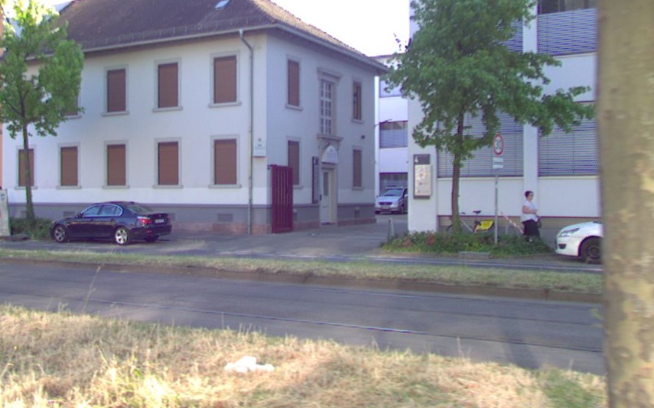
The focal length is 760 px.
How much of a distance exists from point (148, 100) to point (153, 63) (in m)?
1.56

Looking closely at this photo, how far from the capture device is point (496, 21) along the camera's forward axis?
20.2 meters

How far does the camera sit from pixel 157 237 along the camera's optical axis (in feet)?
84.6

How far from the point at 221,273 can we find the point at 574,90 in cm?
1215

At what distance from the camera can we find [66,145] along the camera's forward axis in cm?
3369

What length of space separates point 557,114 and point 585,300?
36.4 ft

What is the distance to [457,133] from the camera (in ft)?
72.4

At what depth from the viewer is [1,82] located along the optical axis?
95.0 feet

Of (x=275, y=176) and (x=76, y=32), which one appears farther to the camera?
(x=76, y=32)

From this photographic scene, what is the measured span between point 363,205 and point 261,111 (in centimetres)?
1082

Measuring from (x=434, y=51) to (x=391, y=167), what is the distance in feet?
124

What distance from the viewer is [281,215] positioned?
30.4m

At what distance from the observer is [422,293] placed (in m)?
12.8

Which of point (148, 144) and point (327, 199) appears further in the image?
point (327, 199)

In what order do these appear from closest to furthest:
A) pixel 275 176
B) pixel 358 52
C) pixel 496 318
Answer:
pixel 496 318
pixel 275 176
pixel 358 52

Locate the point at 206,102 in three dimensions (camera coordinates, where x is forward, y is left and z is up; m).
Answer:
(30.59, 4.89, 4.01)

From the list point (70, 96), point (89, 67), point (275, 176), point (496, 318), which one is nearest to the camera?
point (496, 318)

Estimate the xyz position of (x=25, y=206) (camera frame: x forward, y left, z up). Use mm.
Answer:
(29029, 11998, -126)

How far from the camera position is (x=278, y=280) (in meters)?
14.1

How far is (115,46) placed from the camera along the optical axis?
31606mm

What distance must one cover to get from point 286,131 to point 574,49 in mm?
11033

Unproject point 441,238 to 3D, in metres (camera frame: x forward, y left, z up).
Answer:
(21.98, -3.08, -0.91)

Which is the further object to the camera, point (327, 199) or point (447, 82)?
point (327, 199)
